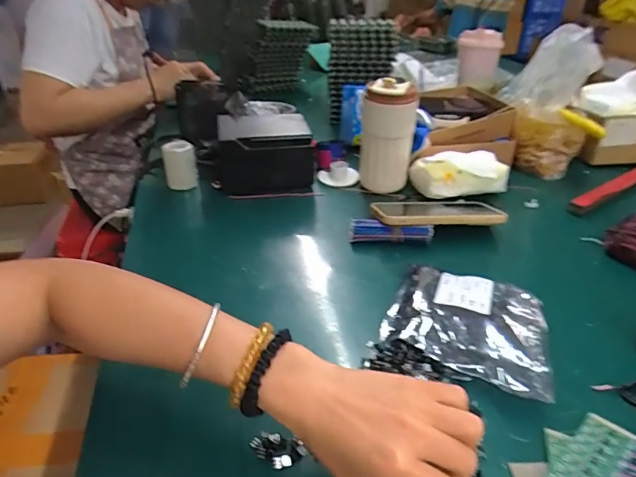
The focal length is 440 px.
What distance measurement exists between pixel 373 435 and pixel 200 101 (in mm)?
799

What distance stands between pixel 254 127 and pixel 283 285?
30.0 centimetres

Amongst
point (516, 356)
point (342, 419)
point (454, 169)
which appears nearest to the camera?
point (342, 419)

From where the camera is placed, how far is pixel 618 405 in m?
0.37

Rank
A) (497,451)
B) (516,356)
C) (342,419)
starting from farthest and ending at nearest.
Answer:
(516,356) → (497,451) → (342,419)

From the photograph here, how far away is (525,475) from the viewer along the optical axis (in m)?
0.30

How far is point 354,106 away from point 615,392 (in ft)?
1.95

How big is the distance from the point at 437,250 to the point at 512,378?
0.22 metres

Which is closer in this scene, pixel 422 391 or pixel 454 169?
pixel 422 391

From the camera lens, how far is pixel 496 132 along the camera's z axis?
29.11 inches

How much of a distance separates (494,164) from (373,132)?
187mm

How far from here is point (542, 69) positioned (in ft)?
2.41

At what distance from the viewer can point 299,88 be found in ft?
4.54

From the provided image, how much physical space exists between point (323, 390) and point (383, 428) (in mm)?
45

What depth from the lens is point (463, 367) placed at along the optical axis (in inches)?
14.75

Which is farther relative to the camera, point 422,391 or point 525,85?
point 525,85

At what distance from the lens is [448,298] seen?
0.43 meters

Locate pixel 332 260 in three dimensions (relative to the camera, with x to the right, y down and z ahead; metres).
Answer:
(0.017, 0.027, 0.531)

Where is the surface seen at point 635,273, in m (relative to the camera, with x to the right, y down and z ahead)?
(0.383, 0.042, 0.531)

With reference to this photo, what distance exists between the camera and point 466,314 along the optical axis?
42.0 centimetres

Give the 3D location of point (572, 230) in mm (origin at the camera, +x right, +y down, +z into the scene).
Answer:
(349, -11, 603)

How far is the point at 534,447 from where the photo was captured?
0.33m

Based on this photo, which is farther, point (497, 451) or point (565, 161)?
point (565, 161)
